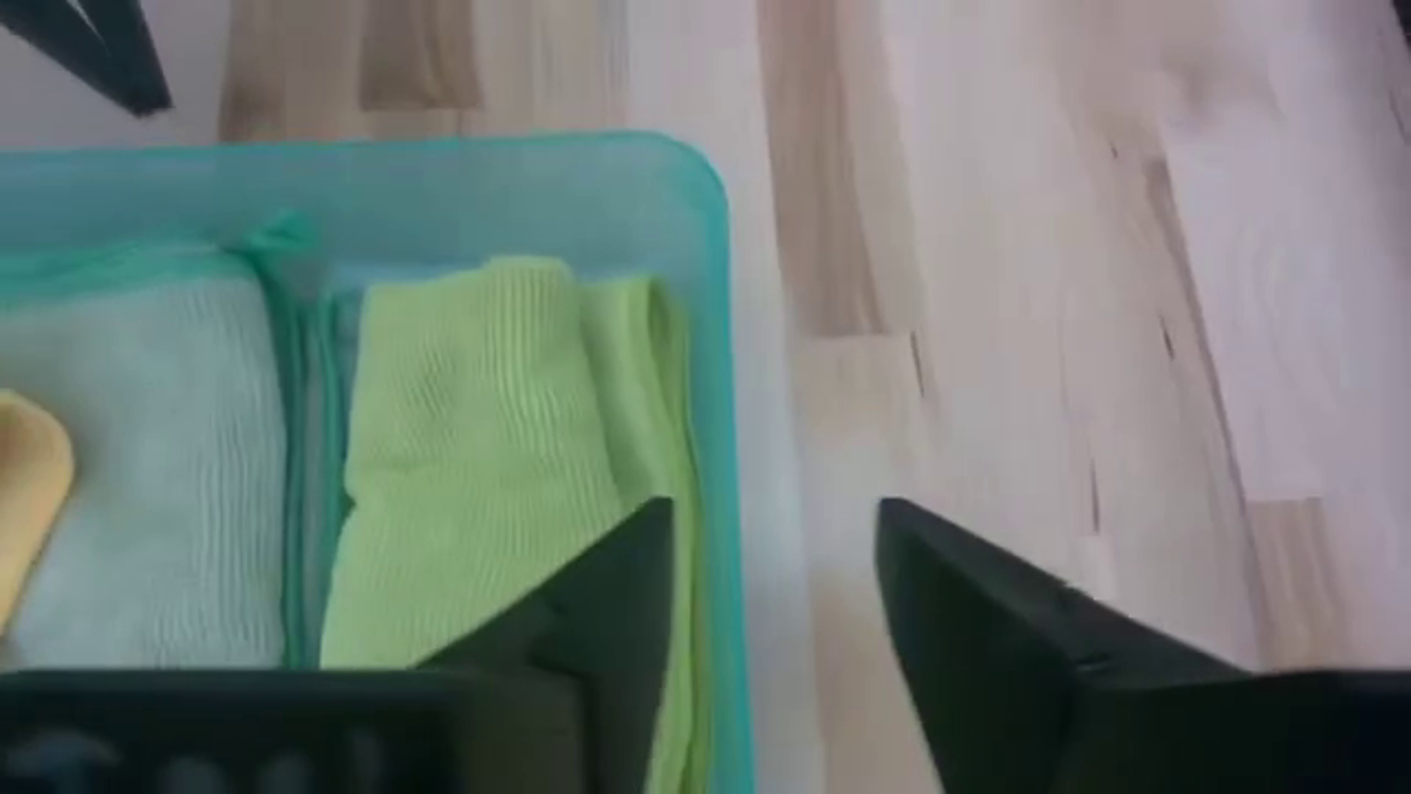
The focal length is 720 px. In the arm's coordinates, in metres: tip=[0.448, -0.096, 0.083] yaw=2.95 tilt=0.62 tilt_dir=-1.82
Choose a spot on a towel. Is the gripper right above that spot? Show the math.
Towel: pixel (135, 320)
Spot straight below the gripper: (732, 553)
Error right in the picture ≈ -0.169 m
Error up in the picture ≈ 0.061 m
Picture right, in the arm's axes = (cos(yaw), sin(yaw)) = (cos(2.95), sin(2.95)) = (-0.982, 0.190)
Picture up, in the arm's axes = (-sin(yaw), cos(yaw)) = (-0.190, -0.982)
Move = error right × picture right + error up × picture up = -0.169 × (-0.982, 0.190) + 0.061 × (-0.190, -0.982) = (0.154, -0.092) m
Target = tip + move = (0.448, -0.096) + (0.154, -0.092) = (0.602, -0.188) m
Distance to move = √(0.154² + (-0.092)²) = 0.179 m
Lined up (within 0.02 m)? 0.179 ≥ 0.02, so no
